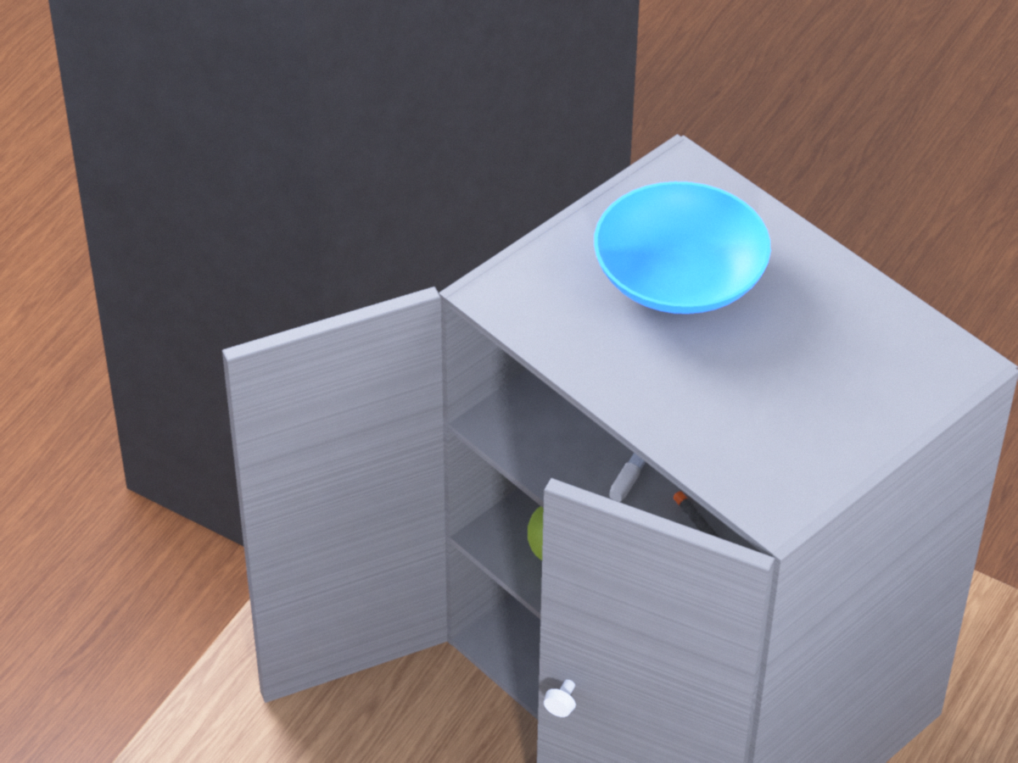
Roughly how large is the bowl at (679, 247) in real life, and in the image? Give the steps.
True size ≈ 15.0 cm
Endpoints: (595, 247), (769, 247)
Apparent size = 769 − 595 = 174 px
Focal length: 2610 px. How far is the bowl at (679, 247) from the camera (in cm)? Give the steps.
Distance from the camera = focal length × true size ÷ apparent size = 2610 × 15.0 ÷ 174 = 225.0 cm
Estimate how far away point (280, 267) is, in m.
3.27
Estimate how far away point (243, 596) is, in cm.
372.5
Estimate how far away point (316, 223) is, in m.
3.17
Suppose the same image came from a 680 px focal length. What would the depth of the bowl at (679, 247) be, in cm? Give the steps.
Distance from the camera = focal length × true size ÷ apparent size = 680 × 15.0 ÷ 174 = 58.6 cm
